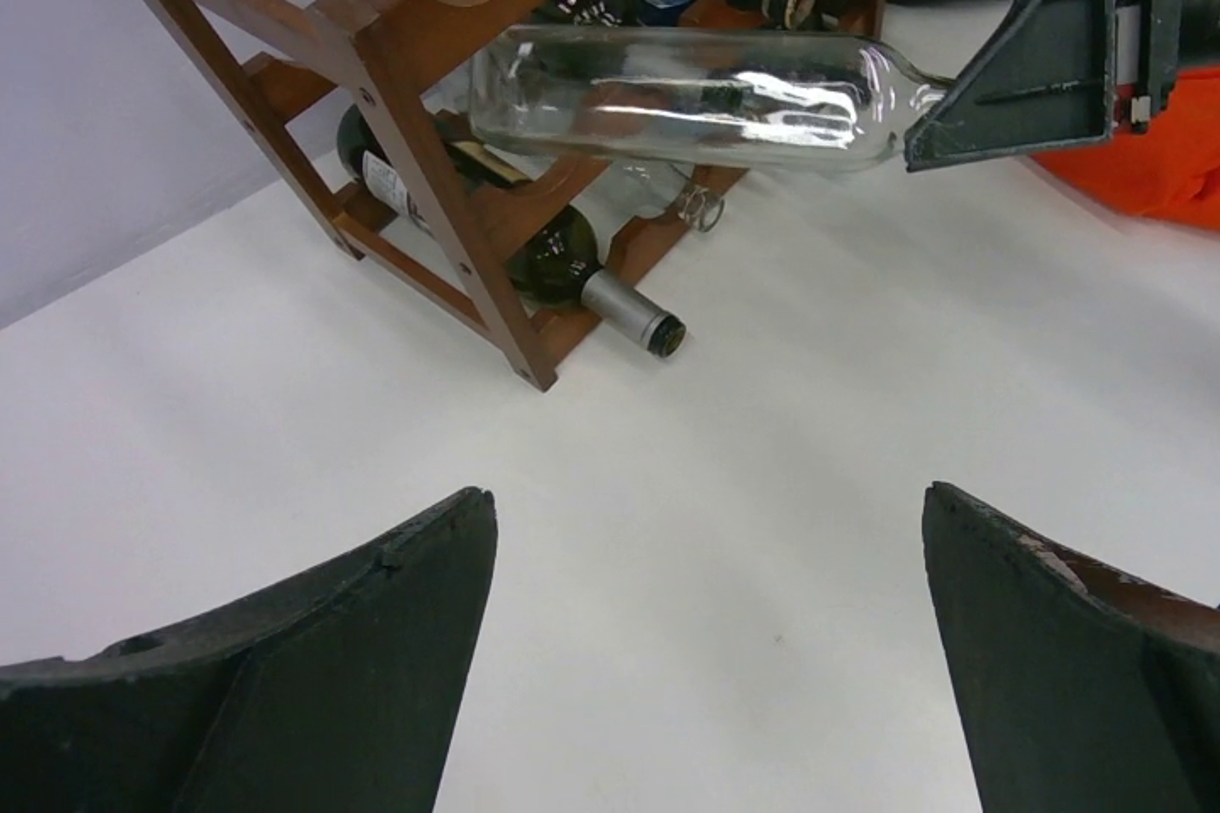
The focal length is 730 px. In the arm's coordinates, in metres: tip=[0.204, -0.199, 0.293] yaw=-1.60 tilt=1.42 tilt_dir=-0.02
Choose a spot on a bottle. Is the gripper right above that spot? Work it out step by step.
Bottle: at (692, 97)
Spot straight below the gripper: (753, 710)
Offset right in the picture ≈ -0.013 m
Offset up in the picture ≈ 0.238 m
Picture right, in the arm's axes = (cos(yaw), sin(yaw)) = (cos(-1.60), sin(-1.60)) = (-0.029, -1.000)
Picture up, in the arm's axes = (-sin(yaw), cos(yaw)) = (1.000, -0.029)
Move = offset right * picture right + offset up * picture up = -0.013 * (-0.029, -1.000) + 0.238 * (1.000, -0.029) = (0.238, 0.006) m
Goal = tip + move = (0.204, -0.199) + (0.238, 0.006) = (0.442, -0.193) m
Distance to move = sqrt(0.238^2 + 0.006^2) = 0.238 m
Lined up (within 0.02 m)? 0.238 >= 0.02, so no
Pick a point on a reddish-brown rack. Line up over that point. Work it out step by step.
Reddish-brown rack: at (378, 49)
Spot straight below the gripper: (753, 710)
Offset right in the picture ≈ -0.128 m
Offset up in the picture ≈ 0.202 m
Picture right, in the arm's axes = (cos(yaw), sin(yaw)) = (cos(-1.60), sin(-1.60)) = (-0.029, -1.000)
Picture up, in the arm's axes = (-sin(yaw), cos(yaw)) = (1.000, -0.029)
Move = offset right * picture right + offset up * picture up = -0.128 * (-0.029, -1.000) + 0.202 * (1.000, -0.029) = (0.206, 0.122) m
Goal = tip + move = (0.204, -0.199) + (0.206, 0.122) = (0.410, -0.077) m
Distance to move = sqrt(0.206^2 + 0.122^2) = 0.239 m
Lined up already (within 0.02 m)? 0.239 >= 0.02, so no
